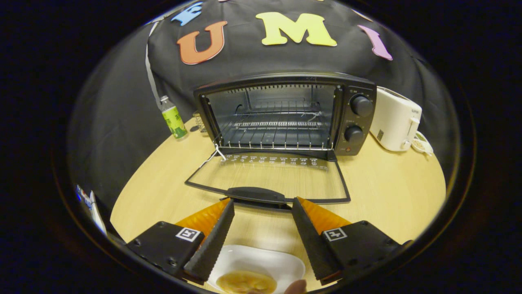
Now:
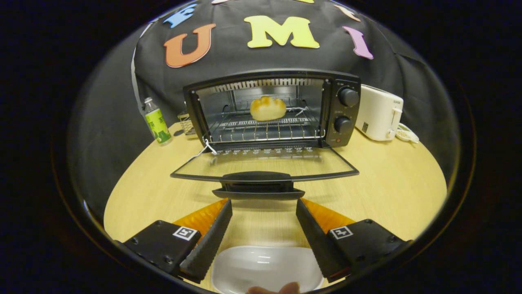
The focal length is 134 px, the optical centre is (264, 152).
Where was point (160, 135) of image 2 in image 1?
[176, 131]
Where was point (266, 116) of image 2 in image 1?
moved
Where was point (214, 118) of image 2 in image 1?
[227, 118]
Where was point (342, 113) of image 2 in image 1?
[353, 123]
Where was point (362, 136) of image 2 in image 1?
[376, 144]
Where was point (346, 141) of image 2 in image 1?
[356, 151]
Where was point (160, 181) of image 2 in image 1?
[173, 176]
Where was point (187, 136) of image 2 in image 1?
[202, 133]
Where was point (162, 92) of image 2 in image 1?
[178, 88]
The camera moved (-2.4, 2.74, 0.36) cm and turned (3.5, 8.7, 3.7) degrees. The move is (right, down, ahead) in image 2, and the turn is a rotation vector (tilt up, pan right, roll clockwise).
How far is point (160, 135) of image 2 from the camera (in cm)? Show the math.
Same point in image 1: (176, 131)
Lens distortion: too large to triangulate
Depth by eye ~ 35.3 cm
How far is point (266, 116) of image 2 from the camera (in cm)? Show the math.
Same point in image 1: it moved, so can't triangulate
Depth by eye ~ 24.5 cm
